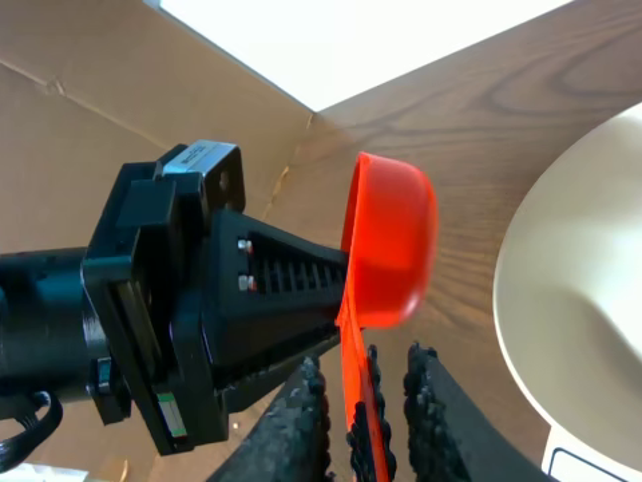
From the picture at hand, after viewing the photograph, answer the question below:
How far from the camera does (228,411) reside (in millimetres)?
160

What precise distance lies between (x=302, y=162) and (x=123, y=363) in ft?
2.483

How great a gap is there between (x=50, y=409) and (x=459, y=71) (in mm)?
539

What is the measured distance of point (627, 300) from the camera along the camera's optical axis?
8.67 inches

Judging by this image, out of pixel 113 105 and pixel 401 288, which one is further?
pixel 113 105

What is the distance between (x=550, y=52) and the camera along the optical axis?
0.411 metres

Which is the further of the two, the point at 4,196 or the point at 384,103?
the point at 4,196

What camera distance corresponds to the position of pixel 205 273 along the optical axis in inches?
5.87

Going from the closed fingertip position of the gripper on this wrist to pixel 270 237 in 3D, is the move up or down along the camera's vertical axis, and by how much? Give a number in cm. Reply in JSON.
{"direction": "up", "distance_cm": 3.6}

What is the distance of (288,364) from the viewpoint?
6.44 inches

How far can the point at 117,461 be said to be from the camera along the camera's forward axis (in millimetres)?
818

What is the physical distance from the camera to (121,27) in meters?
0.756

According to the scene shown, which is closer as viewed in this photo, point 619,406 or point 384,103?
point 619,406

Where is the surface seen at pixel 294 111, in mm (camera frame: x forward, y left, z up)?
(912, 53, 270)

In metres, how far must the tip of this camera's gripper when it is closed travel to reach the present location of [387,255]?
0.051

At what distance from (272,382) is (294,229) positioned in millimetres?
594

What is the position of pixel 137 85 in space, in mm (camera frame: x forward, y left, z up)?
(779, 320, 273)

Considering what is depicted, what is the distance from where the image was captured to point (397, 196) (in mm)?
135

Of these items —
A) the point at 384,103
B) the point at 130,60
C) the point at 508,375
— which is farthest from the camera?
the point at 130,60

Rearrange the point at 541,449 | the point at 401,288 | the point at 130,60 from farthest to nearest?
the point at 130,60, the point at 541,449, the point at 401,288

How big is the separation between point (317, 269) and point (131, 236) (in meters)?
0.071

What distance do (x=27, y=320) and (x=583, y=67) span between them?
43.6 cm

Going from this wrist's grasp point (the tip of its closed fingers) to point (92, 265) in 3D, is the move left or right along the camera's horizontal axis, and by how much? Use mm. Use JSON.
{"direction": "left", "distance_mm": 66}

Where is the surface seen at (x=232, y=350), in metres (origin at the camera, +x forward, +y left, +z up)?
(0.140, 0.028, -0.035)

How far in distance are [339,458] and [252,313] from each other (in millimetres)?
337

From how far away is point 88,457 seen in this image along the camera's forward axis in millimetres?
794

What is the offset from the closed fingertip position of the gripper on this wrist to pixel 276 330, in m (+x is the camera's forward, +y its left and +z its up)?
(0.054, 0.022, 0.004)
